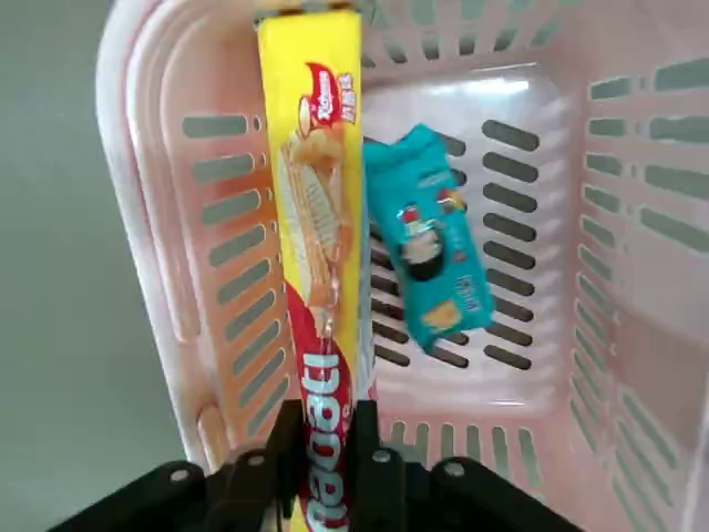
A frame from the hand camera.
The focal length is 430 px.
Prompt: For my lab report, what is the width of the small teal packet at 417,207?
Response: 4.6cm

Prompt: For my depth test, please say which of the pink basket at 567,105 and the yellow packet at 311,52 is the farther object.
Response: the pink basket

Prompt: What's the real length of the small teal packet at 417,207, longest dimension?
Response: 11.7cm

Prompt: Compute the depth of the small teal packet at 417,207 in camera coordinates.
Response: 24.0cm

